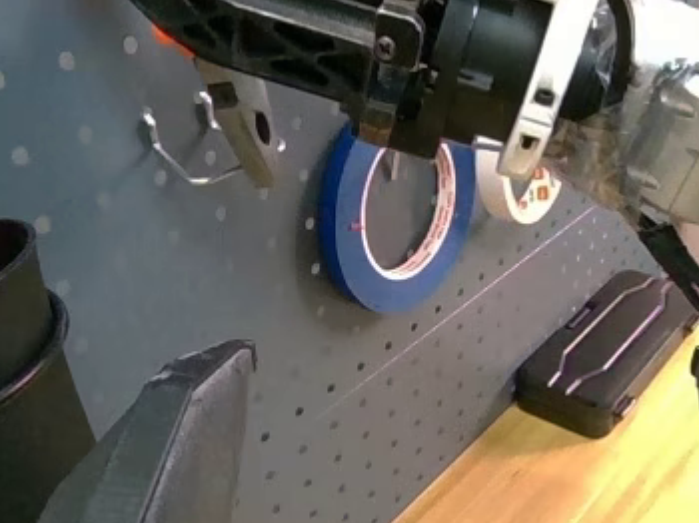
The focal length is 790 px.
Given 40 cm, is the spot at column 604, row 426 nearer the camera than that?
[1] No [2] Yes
1

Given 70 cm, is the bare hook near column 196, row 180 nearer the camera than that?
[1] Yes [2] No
1

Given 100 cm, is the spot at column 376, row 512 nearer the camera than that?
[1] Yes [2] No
1

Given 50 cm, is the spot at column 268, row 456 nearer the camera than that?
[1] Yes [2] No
1

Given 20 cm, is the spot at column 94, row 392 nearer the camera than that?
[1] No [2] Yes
1

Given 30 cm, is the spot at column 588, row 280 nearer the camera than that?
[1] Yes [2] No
2

